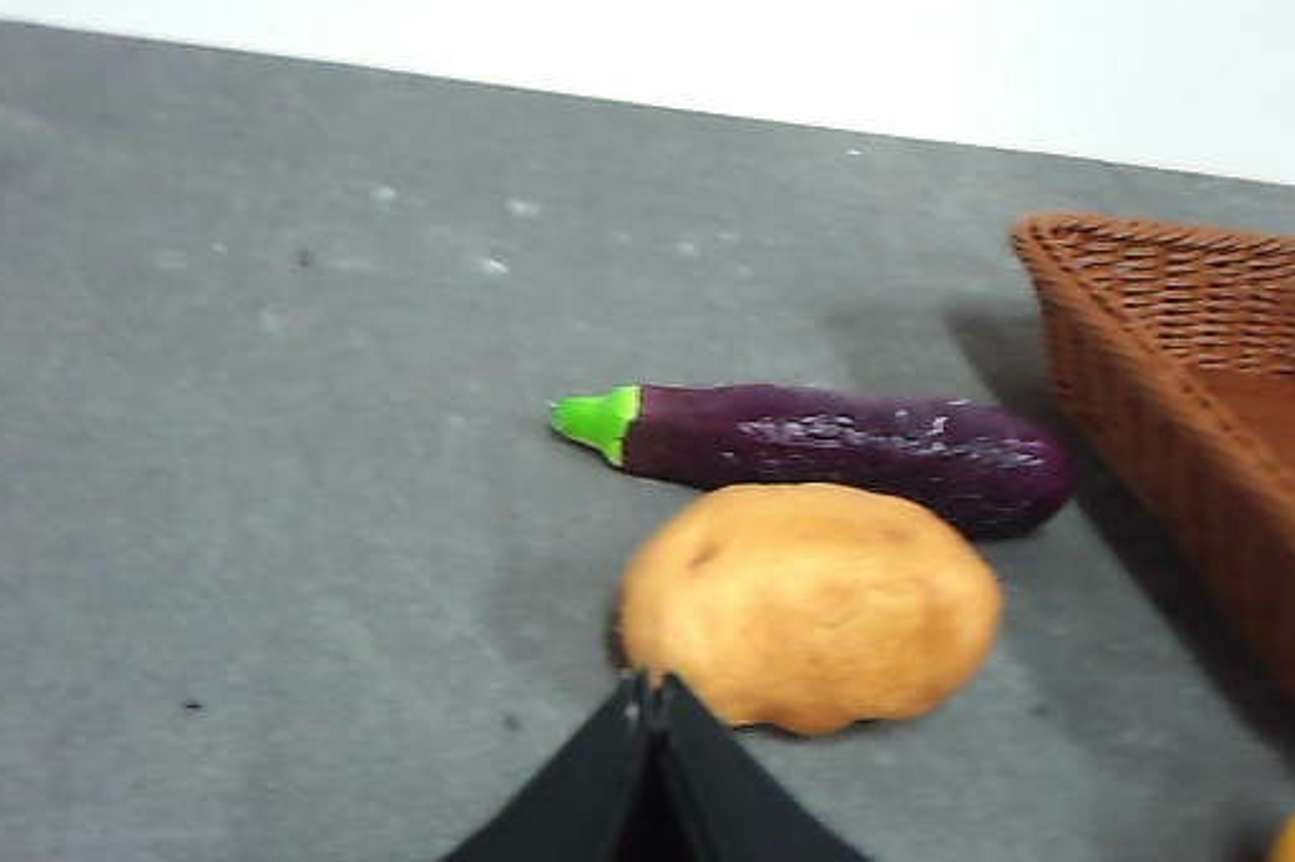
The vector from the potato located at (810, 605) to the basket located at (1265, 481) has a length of 15 centimetres.
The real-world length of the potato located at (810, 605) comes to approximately 9 centimetres.
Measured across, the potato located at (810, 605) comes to 6 centimetres.
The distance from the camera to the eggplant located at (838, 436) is 36 centimetres.
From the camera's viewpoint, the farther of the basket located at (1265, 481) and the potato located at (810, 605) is the basket.
